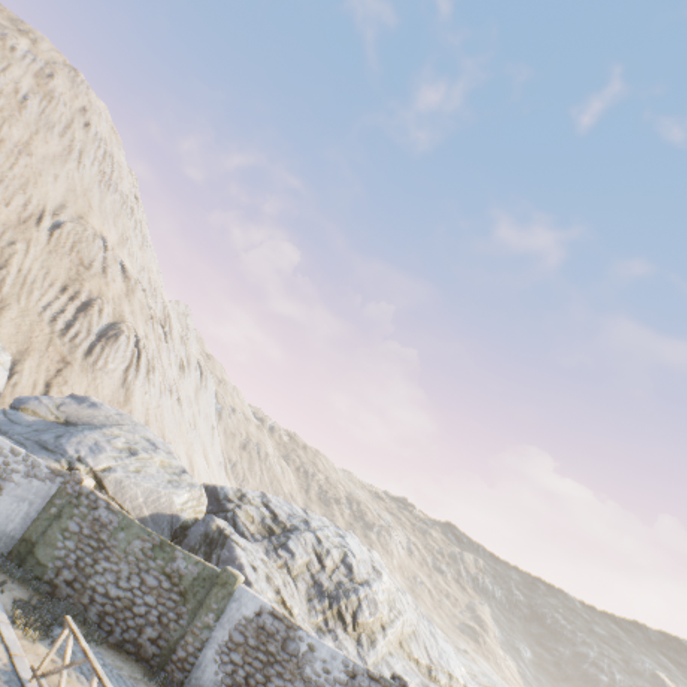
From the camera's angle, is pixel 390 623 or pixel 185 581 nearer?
pixel 185 581

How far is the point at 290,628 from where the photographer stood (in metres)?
14.9

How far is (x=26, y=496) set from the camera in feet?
53.9

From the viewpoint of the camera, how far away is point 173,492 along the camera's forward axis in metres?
20.2

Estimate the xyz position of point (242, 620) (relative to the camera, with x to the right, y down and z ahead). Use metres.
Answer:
(-3.03, 8.26, 14.98)

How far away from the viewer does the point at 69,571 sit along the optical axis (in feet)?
51.1

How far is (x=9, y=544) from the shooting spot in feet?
52.4

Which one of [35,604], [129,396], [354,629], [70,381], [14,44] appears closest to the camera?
[35,604]

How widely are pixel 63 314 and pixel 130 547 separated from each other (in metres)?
34.5

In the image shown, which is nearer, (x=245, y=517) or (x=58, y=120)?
(x=245, y=517)

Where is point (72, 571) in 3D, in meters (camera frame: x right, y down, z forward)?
(-8.52, 7.08, 15.58)

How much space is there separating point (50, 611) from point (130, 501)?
17.0ft

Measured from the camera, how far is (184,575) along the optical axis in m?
15.5

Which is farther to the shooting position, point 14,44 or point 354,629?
point 14,44

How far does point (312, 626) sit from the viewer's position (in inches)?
778

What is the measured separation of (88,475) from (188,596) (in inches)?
248

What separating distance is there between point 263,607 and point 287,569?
7.02 metres

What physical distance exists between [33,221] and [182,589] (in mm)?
47307

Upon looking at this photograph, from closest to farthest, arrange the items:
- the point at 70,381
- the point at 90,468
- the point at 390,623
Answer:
the point at 90,468 → the point at 390,623 → the point at 70,381

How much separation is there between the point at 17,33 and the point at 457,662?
3483 inches

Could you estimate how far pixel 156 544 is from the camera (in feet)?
52.1

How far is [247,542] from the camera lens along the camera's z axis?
20334 millimetres

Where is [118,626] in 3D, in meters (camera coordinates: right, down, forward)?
(-6.74, 8.41, 14.97)
